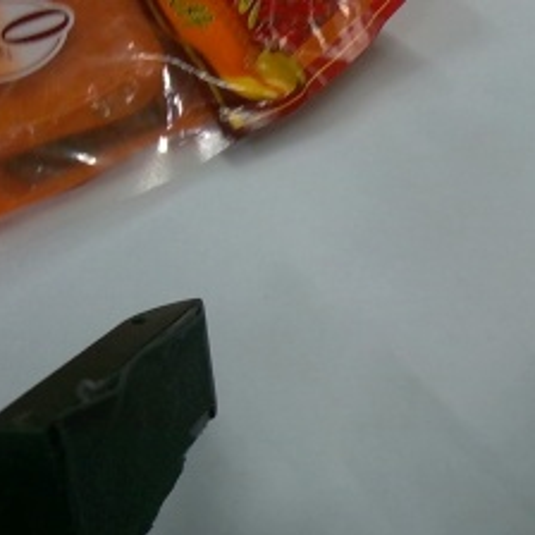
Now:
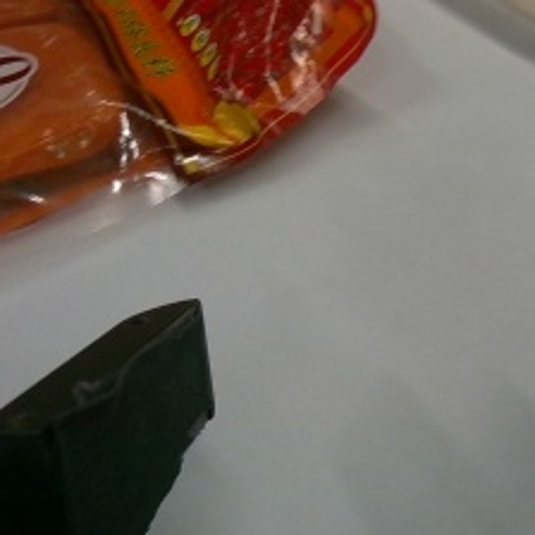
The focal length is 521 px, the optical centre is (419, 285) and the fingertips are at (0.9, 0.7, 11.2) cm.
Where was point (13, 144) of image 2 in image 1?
[58, 103]
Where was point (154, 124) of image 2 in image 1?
[197, 77]
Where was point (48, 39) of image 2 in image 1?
out of view
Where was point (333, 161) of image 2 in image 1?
[380, 112]
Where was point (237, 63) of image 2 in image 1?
[278, 8]
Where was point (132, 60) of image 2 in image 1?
[168, 10]
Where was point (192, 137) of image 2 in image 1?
[235, 90]
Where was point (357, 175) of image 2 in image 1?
[405, 126]
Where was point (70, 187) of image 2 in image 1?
[118, 145]
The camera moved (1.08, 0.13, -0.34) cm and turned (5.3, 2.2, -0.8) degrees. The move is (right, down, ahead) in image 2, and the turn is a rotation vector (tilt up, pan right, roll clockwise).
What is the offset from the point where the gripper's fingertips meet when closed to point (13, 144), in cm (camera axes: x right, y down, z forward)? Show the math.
Match in image 1: (58, 103)
Lens distortion: small
Without the rotation = (58, 103) rotated by (-5.3, -2.2, 0.8) degrees = (41, 146)
Shift in x = 41 − 13 = 28 px
Pixels from centre = 41 − 419 = -378 px
Depth = (focal length × move right − pixels from centre × move ahead) ÷ shift = (521 × 1.08 − (-378) × (-0.34)) ÷ 28 = (562.68 − 128.52) ÷ 28 = 434.16 ÷ 28 = 15.5 cm
Right of the camera ≈ -12.2 cm
Down from the camera ≈ -4.3 cm
Offset = (right, down, depth) − fingertips = (-12.2, -4.3, 15.5) − (0.9, 0.7, 11.2) = (-13.1, -5.0, 4.3) cm
If I closed now, would that point be between the fingertips? no
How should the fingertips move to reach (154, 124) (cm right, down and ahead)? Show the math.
Match in image 1: (197, 77)
Lens distortion: small
Without the rotation = (197, 77) rotated by (-5.3, -2.2, 0.8) degrees = (183, 125)
Shift in x = 183 − 154 = 29 px
Pixels from centre = 183 − 419 = -236 px
Depth = (focal length × move right − pixels from centre × move ahead) ÷ shift = (521 × 1.08 − (-236) × (-0.34)) ÷ 29 = (562.68 − 80.24) ÷ 29 = 482.44 ÷ 29 = 16.6 cm
Right of the camera = (x − centre x) × depth ÷ focal length = (154 − 419) × 16.6 ÷ 521 = -8.4 cm
Down from the camera = (y − centre y) × depth ÷ focal length = (124 − 285) × 16.6 ÷ 521 = -5.1 cm
Offset = (right, down, depth) − fingertips = (-8.4, -5.1, 16.6) − (0.9, 0.7, 11.2) = (-9.3, -5.8, 5.4) cm
If I closed now, would that point be between the fingertips? no
